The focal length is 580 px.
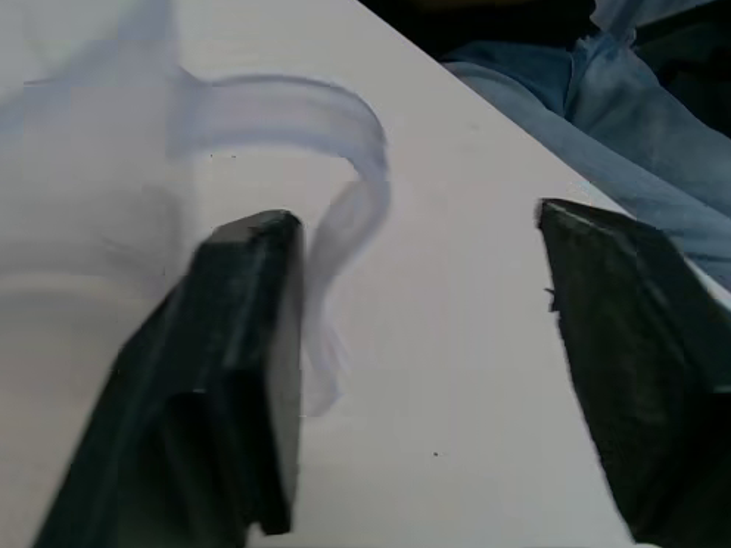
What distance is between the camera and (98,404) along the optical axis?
0.061 metres

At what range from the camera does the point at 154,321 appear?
66 millimetres

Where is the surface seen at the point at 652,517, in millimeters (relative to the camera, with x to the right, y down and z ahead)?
(34, 29, 69)

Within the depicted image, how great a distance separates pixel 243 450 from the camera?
6.3cm

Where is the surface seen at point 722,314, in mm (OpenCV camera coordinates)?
(40, 5, 64)

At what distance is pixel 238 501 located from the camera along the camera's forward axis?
0.066 metres

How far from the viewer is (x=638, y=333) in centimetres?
6.6

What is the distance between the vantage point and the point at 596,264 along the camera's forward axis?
0.077m

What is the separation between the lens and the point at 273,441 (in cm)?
6.4

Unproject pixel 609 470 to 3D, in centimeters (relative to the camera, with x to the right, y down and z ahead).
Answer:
(3.1, 2.5, 7.5)

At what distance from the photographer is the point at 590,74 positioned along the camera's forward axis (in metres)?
0.766

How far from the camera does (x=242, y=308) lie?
0.064m
